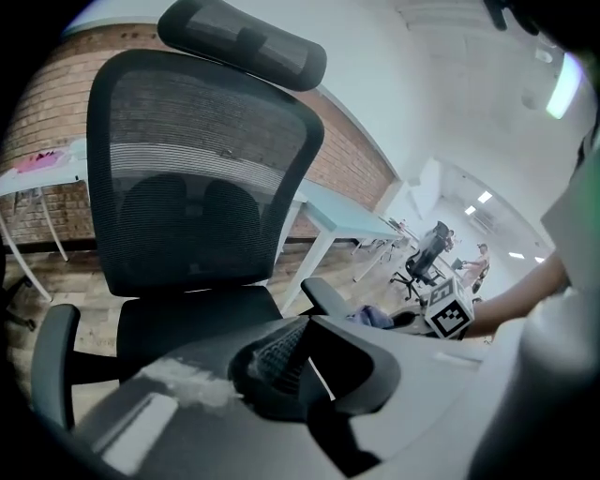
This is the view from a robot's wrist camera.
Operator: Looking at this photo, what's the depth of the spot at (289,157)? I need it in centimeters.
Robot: Roughly 30.1 cm.
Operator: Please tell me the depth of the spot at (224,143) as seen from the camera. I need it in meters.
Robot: Roughly 0.212 m.
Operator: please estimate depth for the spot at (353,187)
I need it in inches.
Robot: Roughly 64.3 in.
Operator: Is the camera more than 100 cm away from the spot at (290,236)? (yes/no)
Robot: Yes.
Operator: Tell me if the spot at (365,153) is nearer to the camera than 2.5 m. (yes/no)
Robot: Yes.
